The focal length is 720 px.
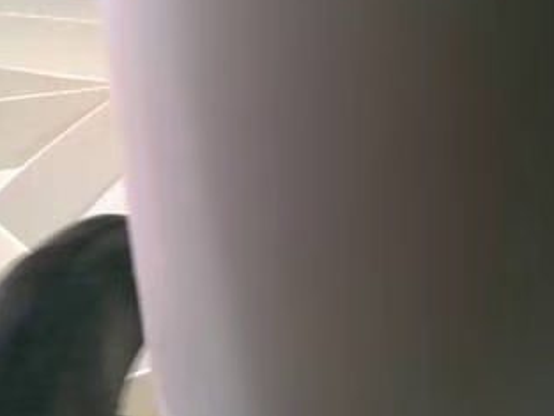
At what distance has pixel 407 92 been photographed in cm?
5.1

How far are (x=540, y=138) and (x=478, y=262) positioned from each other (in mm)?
11

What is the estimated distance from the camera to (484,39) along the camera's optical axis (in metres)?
0.048

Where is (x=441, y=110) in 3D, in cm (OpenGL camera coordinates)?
(1.2, 0.7, -5.1)

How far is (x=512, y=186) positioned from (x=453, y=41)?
0.038ft

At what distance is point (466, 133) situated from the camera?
0.168 feet

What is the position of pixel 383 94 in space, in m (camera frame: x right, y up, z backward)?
(0.008, 0.008, -0.052)

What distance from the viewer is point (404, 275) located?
2.25 inches

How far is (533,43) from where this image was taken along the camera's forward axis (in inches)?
1.88

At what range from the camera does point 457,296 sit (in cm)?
5.6

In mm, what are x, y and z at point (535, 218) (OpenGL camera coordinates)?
(19, -1, -52)

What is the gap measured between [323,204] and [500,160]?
0.014m

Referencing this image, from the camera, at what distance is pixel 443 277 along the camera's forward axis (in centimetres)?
5.6

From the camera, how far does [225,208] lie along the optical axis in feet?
0.202

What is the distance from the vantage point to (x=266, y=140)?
0.184 feet
